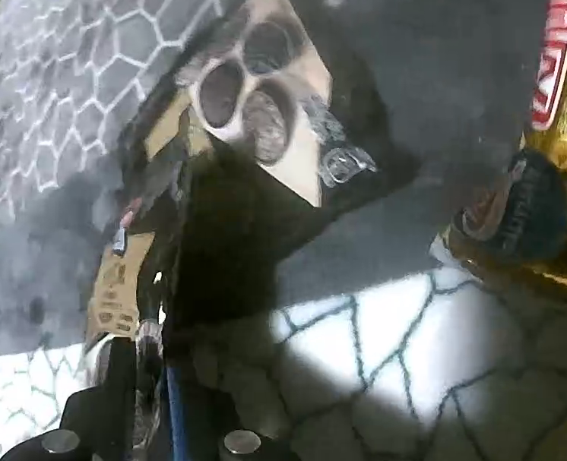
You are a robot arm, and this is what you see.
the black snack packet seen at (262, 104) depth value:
5.5 in.
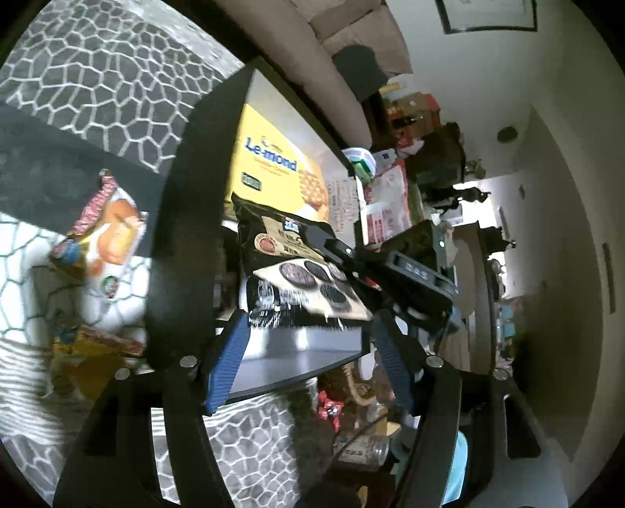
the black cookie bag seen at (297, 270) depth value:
6.3 in.
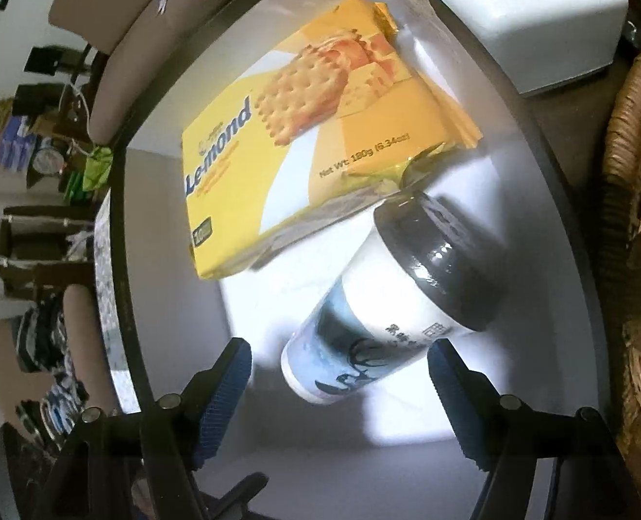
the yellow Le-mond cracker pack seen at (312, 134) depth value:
6.0 in.
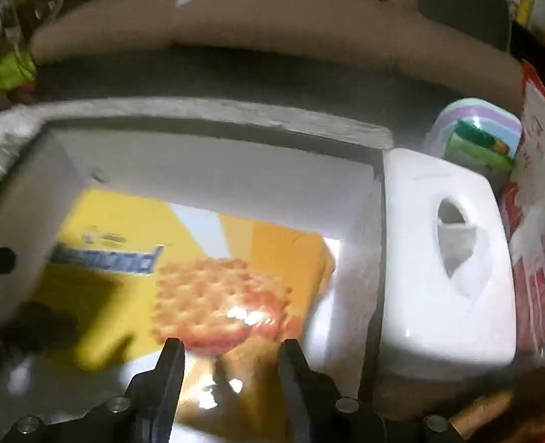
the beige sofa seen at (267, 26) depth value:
27.5 in.
